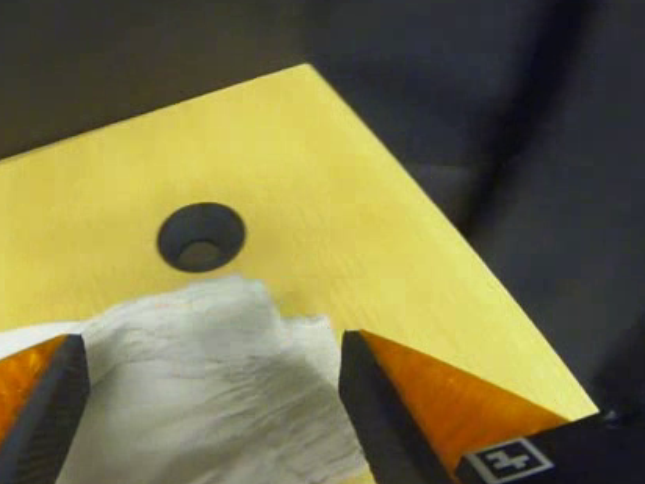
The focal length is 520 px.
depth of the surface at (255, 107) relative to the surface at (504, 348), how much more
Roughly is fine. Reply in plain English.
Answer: 93 mm.
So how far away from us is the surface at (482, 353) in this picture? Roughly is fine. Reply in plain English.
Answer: The surface at (482, 353) sits about 276 mm away.
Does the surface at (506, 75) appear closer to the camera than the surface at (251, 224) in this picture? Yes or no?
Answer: no
